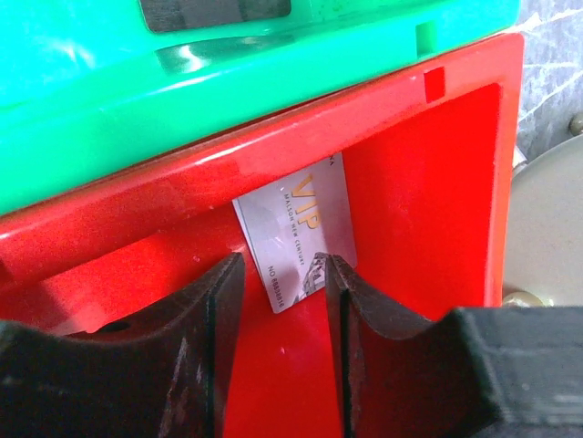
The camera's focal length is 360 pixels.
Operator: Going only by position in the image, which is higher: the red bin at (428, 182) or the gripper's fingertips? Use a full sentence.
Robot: The red bin at (428, 182) is higher in the image.
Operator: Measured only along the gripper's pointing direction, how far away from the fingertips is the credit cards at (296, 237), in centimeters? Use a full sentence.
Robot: In the pointing direction, the distance still to close between the jaws and the credit cards at (296, 237) is 1.7 centimeters.
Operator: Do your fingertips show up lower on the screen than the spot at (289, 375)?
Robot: No.
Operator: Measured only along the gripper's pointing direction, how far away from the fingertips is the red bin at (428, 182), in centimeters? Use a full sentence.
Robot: In the pointing direction, the distance still to close between the jaws and the red bin at (428, 182) is 0.7 centimeters.
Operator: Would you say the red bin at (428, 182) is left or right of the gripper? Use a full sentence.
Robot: The red bin at (428, 182) lies to the gripper's right.
